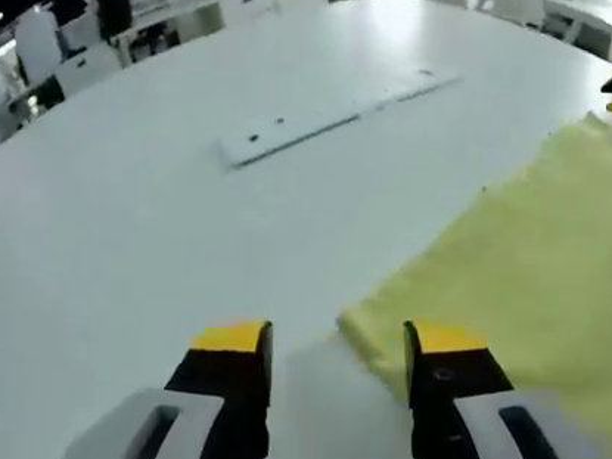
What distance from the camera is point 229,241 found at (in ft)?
0.663

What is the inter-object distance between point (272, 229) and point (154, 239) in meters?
0.092

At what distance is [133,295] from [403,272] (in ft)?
0.558

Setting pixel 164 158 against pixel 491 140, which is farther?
pixel 164 158

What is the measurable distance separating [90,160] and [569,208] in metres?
0.490

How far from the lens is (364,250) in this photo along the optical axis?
18.2cm

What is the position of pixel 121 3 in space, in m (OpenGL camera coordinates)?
(-1.181, 1.300, -1.280)

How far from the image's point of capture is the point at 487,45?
0.395 m

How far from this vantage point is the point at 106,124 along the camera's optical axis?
1.255 feet

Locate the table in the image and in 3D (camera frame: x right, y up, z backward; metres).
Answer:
(220, 272), at (-0.053, -0.027, -0.187)

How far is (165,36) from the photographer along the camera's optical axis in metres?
3.414

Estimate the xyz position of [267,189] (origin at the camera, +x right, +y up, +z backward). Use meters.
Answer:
(-0.029, 0.029, -0.230)

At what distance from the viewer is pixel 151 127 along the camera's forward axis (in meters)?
0.339

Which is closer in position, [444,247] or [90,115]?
[444,247]

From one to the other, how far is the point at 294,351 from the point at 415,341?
0.070 metres

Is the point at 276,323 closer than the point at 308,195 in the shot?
Yes

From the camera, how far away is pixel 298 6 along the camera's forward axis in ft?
5.730

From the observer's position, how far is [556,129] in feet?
0.746
